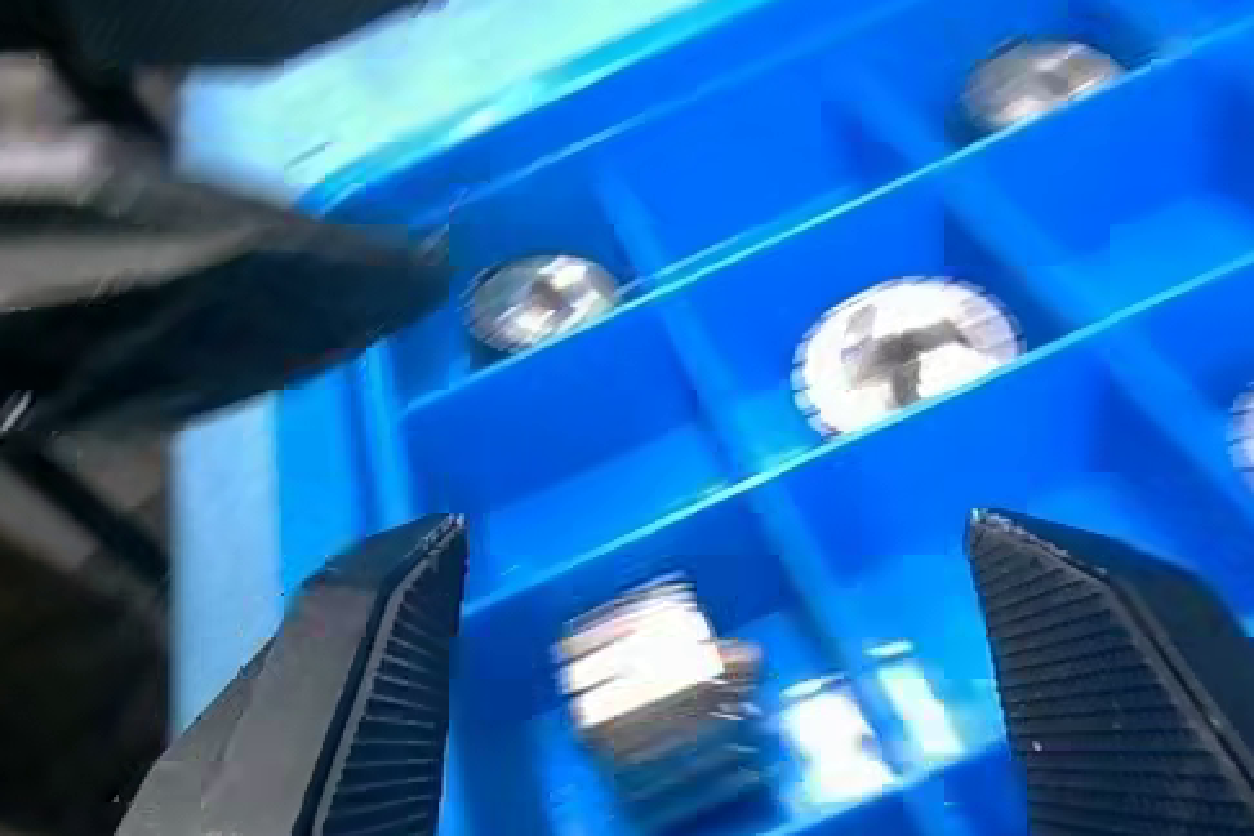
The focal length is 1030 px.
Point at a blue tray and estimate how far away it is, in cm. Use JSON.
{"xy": [1208, 223], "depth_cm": 19.4}
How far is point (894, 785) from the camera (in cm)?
12.0
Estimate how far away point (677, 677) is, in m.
0.141
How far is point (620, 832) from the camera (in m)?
0.154
